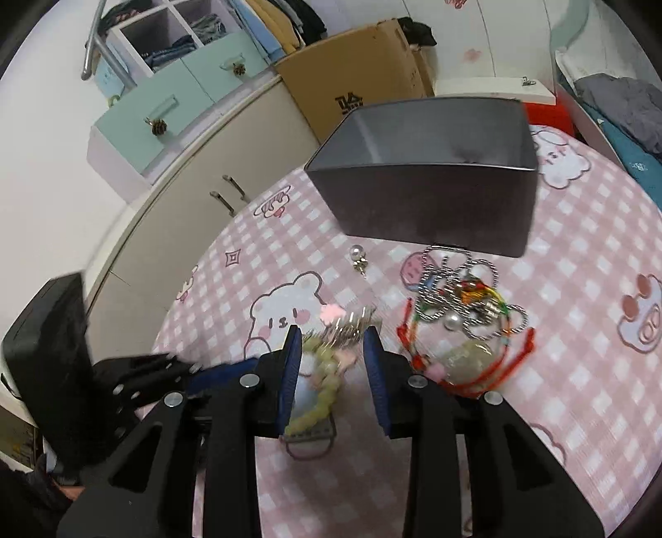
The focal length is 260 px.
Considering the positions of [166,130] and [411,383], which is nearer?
[411,383]

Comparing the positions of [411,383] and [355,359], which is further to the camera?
[355,359]

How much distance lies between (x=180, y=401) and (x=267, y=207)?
254 millimetres

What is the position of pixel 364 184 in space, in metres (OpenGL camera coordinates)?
(0.021, 0.052, -0.149)

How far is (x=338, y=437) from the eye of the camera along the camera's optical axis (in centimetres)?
12.2

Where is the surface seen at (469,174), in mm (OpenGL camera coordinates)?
(67, 46, -104)

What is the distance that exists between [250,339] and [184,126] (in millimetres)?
775

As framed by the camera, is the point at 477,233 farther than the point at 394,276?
No

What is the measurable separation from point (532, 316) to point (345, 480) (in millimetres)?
138

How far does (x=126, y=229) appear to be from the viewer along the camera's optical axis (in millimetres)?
467

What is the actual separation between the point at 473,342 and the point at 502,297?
0.111 ft

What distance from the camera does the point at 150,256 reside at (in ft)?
1.739

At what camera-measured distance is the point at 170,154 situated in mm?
612

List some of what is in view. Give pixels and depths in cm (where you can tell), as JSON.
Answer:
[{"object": "red cord bracelet", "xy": [509, 360]}, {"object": "pearl earring", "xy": [357, 255], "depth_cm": 18.4}]

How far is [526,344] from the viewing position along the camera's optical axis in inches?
4.00

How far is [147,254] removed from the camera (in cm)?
52.0

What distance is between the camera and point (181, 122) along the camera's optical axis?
1.988ft

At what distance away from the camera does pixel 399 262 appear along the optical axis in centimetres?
17.0
